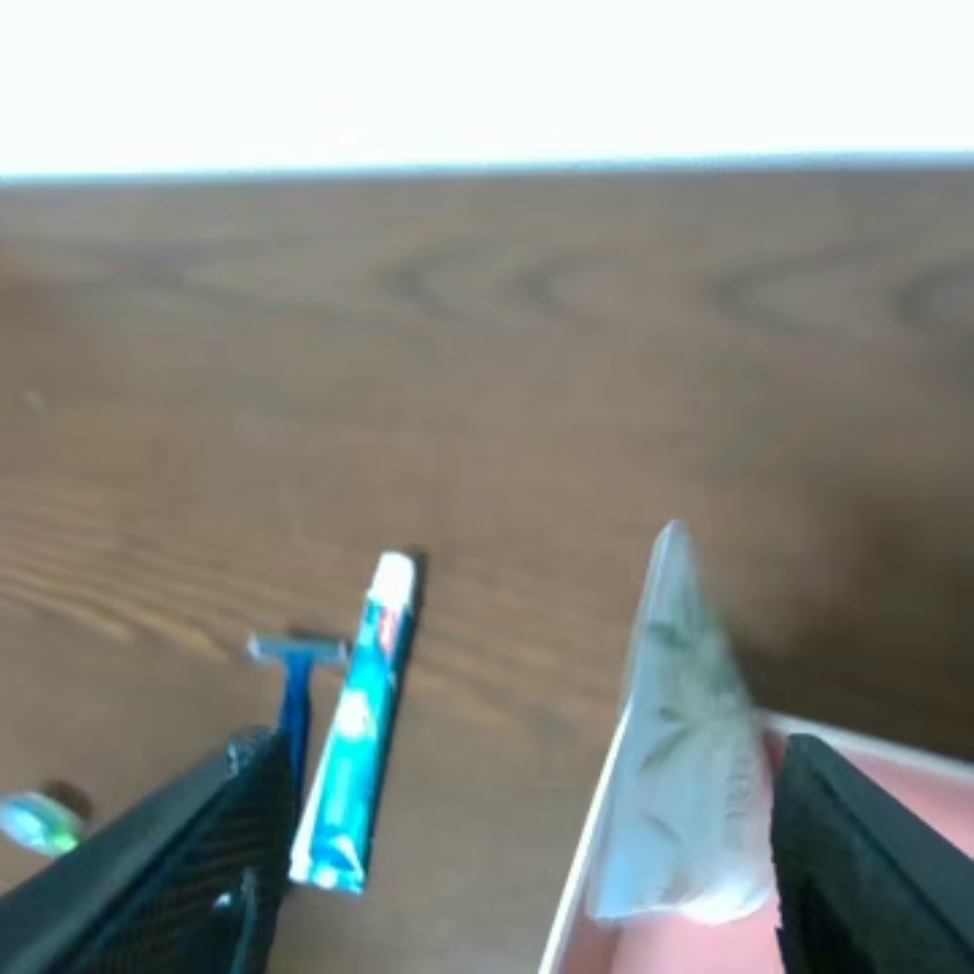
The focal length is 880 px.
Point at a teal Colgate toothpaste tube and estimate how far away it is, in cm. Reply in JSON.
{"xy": [334, 834], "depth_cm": 36.6}
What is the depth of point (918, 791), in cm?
27.8
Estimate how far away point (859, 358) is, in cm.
42.1
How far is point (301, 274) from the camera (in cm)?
55.9
